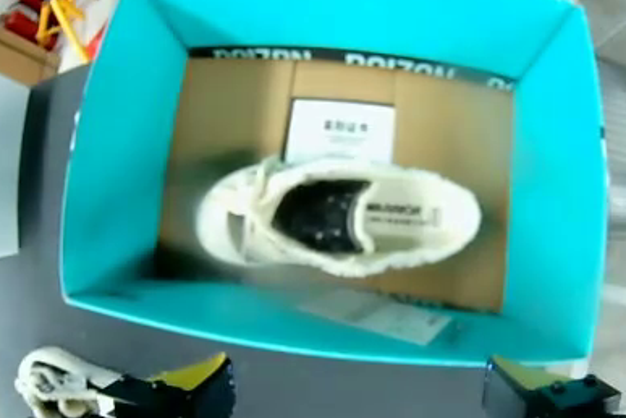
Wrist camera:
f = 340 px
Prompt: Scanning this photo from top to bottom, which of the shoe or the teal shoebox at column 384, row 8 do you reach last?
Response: The shoe.

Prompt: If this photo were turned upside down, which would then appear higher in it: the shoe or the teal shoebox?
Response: The shoe.

